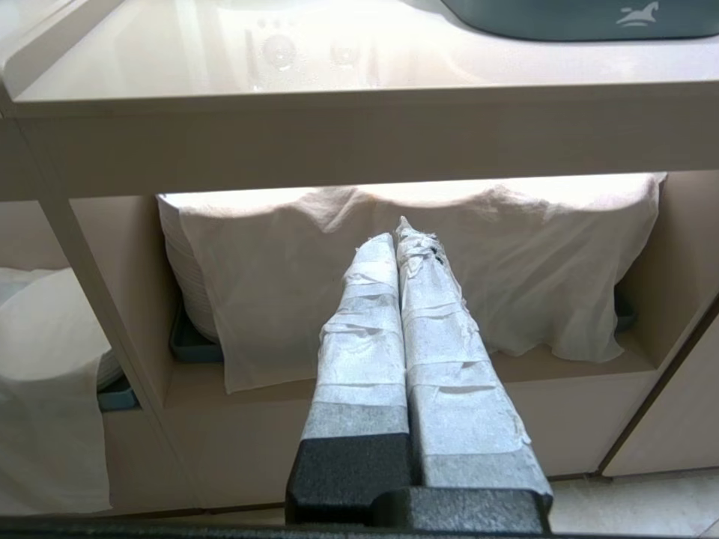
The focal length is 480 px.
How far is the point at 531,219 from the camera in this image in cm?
69.8

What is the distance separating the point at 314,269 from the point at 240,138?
28.6 centimetres

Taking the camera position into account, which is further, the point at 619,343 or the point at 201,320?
the point at 619,343

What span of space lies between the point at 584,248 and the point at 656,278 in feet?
0.552

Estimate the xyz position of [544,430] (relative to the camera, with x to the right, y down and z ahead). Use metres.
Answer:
(0.343, 0.300, 0.895)

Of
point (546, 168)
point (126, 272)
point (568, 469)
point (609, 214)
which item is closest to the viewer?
point (546, 168)

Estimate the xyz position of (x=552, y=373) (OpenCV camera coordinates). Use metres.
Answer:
(0.321, 0.175, 0.803)

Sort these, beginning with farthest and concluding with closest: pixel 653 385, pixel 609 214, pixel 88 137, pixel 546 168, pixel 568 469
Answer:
pixel 568 469 → pixel 653 385 → pixel 609 214 → pixel 546 168 → pixel 88 137

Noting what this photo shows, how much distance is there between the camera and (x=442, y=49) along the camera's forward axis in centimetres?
52.3

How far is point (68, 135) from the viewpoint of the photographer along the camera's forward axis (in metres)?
0.436

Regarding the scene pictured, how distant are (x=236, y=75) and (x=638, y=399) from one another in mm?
850

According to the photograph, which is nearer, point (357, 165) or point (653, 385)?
point (357, 165)

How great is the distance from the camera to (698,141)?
0.508m

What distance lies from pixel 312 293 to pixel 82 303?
39.5cm

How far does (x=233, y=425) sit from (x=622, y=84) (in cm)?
71.4

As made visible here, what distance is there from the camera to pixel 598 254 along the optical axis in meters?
0.736

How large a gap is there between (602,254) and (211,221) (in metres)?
0.578

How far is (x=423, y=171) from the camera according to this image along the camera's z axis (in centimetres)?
50.5

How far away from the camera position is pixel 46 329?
0.763 metres

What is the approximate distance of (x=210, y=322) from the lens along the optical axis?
77.0cm

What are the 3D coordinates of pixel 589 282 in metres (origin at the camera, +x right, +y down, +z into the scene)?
(0.361, 0.021, 0.759)

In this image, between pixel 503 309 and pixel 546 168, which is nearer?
pixel 546 168

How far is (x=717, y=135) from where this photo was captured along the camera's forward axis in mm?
507
